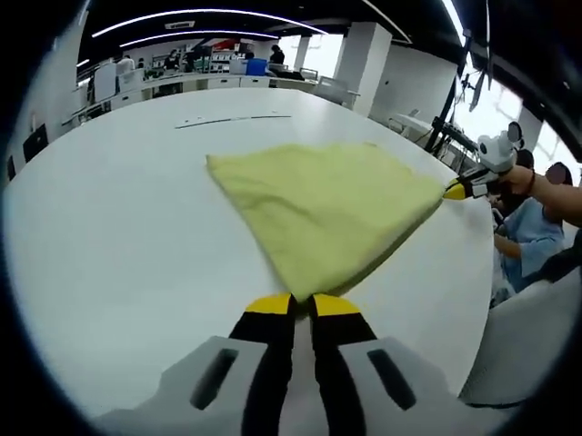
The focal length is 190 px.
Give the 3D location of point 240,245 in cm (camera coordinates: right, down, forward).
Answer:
(-4.6, 2.4, 14.2)

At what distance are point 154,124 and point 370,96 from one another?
15.662 feet

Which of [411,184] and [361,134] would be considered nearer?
[411,184]

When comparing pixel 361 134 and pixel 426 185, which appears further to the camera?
pixel 361 134

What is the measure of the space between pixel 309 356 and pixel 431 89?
17.361 feet

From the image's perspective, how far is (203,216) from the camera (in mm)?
155

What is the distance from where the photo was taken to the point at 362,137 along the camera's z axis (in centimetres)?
44.2

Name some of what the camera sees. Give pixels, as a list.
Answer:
- white table [118,236]

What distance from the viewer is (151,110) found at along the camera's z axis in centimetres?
40.5

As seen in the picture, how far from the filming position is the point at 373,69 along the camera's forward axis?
3.201m

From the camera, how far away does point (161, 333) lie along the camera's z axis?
0.254 ft

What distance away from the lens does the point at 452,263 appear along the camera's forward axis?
0.170m

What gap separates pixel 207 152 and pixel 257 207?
14.3cm

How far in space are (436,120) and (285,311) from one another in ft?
3.324

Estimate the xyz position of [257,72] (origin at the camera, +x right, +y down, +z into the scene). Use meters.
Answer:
(-0.539, -1.833, 1.926)

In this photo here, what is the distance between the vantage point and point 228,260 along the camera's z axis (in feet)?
0.429

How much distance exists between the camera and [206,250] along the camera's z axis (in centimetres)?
13.2

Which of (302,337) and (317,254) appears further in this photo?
(317,254)
